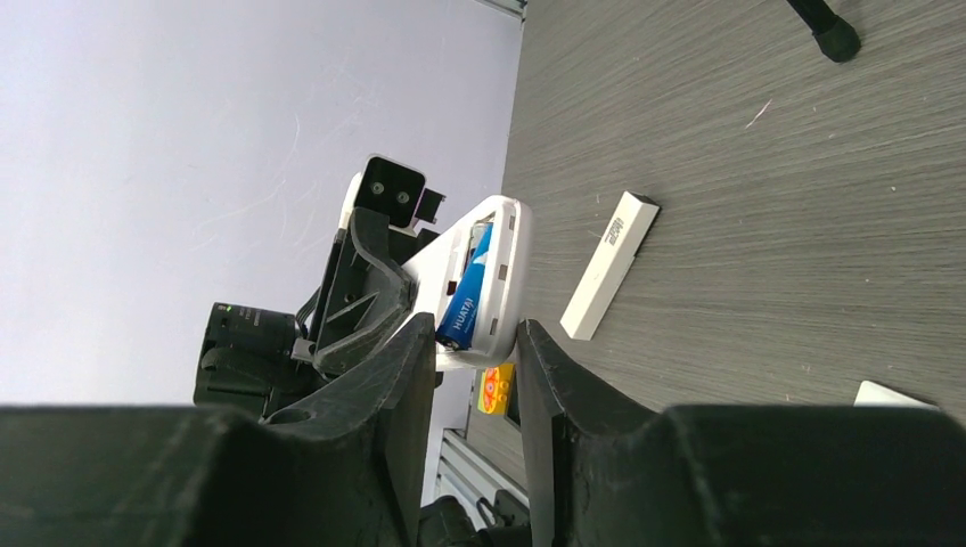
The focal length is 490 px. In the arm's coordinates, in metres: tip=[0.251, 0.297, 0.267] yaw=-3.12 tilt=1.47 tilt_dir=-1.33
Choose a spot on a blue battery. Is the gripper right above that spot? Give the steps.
Blue battery: at (453, 333)
Where the gripper would land: (937, 400)
Gap right in the picture ~ -0.002 m
Gap up in the picture ~ -0.001 m
Picture right, in the arm's axes = (cos(yaw), sin(yaw)) = (cos(-3.12), sin(-3.12)) = (-1.000, -0.022)
Picture up, in the arm's axes = (-sin(yaw), cos(yaw)) = (0.022, -1.000)
Move = gap right * picture right + gap up * picture up = -0.002 * (-1.000, -0.022) + (-0.001) * (0.022, -1.000) = (0.002, 0.001) m
Target = tip + move = (0.251, 0.297) + (0.002, 0.001) = (0.253, 0.298) m
Length of the move = sqrt(0.002**2 + 0.001**2) = 0.002 m
Lined up (within 0.02 m)? 0.002 < 0.02, so yes
